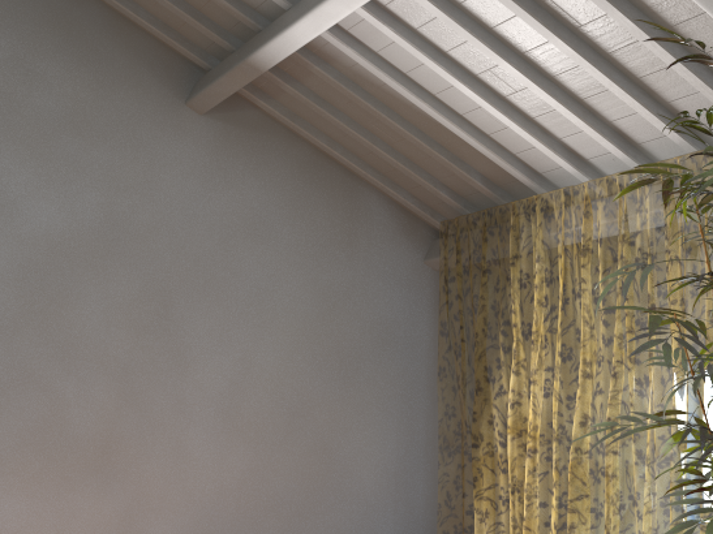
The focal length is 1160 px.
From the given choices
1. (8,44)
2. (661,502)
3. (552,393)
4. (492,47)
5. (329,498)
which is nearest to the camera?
(492,47)

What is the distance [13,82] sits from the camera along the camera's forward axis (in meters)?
7.12

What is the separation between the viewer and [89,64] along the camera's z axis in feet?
24.1

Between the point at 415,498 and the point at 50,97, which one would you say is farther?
the point at 415,498

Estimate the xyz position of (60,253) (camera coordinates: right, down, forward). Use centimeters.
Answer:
(-181, -8, 713)

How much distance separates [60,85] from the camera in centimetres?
724

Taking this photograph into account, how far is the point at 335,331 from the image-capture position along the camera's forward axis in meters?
7.89

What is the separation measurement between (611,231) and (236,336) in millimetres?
8878

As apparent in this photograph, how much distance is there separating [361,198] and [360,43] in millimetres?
1823

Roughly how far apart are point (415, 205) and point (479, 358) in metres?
18.6

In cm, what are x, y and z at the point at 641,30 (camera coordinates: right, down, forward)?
(124, -103, 510)

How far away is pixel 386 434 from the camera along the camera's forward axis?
7983 millimetres

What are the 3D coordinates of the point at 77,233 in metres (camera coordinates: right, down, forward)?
(-1.72, -0.20, 7.19)

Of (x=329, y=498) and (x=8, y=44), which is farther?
(x=329, y=498)

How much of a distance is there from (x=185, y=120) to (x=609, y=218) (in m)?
8.95

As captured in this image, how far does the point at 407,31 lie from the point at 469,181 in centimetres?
140

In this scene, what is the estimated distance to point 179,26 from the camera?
7250mm

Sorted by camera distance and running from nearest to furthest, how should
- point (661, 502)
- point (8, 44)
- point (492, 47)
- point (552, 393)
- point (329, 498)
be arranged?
point (492, 47) → point (8, 44) → point (329, 498) → point (661, 502) → point (552, 393)

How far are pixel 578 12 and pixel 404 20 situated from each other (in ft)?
3.42

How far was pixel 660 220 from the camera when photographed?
47.6 ft

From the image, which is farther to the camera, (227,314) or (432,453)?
(432,453)

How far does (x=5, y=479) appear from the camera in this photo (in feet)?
22.4

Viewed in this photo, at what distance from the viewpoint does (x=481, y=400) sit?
25.3 metres
